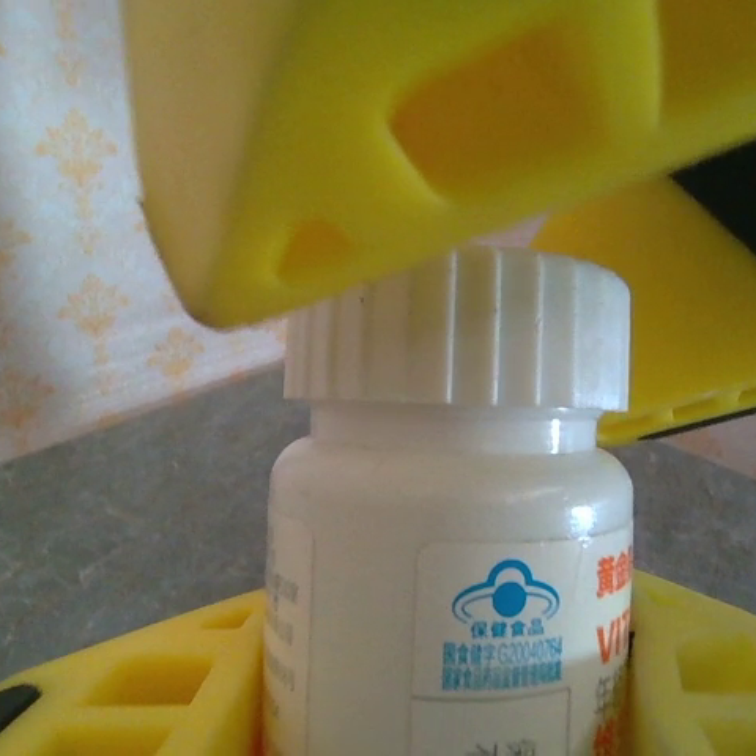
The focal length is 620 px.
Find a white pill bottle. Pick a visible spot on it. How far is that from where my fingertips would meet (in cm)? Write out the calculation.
Where the fingertips would meet: at (445, 608), depth ≈ 9.4 cm
White pill bottle: at (446, 536), depth ≈ 5.6 cm
Ahead = object depth - fingertip depth = 5.6 - 9.4 = -3.8 cm
Right of the fingertips ≈ 0.0 cm
Down from the fingertips ≈ -2.1 cm
Total distance = √(ahead² + right² + down²) = √((-3.8)² + 0.0² + (-2.1)²) = 4.3 cm
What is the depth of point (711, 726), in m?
0.059
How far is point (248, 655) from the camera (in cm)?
6.9
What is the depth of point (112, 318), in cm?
52.9
